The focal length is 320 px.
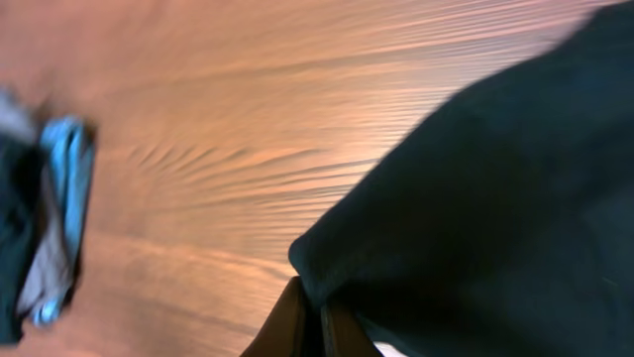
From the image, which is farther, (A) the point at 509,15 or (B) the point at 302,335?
(A) the point at 509,15

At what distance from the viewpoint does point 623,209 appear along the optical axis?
0.731 ft

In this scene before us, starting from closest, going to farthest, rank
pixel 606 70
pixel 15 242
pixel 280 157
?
pixel 606 70 < pixel 280 157 < pixel 15 242

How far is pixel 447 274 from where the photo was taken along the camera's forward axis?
268 mm

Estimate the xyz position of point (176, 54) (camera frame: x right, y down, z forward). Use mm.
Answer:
(-177, -159, 412)

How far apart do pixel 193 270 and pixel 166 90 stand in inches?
9.03

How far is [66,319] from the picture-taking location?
458mm

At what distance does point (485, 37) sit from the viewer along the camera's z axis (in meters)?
0.271

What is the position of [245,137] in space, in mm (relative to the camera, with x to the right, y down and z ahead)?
(-77, -45, 360)

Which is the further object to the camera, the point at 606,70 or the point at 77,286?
the point at 77,286

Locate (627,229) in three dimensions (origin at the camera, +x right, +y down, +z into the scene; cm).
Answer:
(21.7, 3.6, 22.1)

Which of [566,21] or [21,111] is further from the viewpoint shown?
[21,111]

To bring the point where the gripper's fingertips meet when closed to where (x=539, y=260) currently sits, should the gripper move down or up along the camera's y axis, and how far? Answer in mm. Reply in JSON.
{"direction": "down", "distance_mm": 30}

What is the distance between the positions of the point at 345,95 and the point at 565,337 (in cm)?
26.5

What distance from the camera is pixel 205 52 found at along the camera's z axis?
15.46 inches

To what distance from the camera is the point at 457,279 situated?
26.6 cm

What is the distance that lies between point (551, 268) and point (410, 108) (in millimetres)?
169

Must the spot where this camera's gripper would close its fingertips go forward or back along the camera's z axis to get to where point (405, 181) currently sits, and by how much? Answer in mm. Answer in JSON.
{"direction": "forward", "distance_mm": 197}

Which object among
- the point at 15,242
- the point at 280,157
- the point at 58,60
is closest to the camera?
the point at 280,157

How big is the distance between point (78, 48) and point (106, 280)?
1.168ft

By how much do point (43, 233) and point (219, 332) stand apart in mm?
272

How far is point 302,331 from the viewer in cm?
6.4

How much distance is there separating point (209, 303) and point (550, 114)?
37.7 centimetres

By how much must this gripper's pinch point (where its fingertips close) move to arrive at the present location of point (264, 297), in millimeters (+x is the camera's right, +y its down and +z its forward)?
(-51, 90, 241)

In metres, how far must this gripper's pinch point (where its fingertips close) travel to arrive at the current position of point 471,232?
0.216

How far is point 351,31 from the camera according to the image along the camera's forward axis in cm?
32.0

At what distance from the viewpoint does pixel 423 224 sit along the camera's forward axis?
0.280m
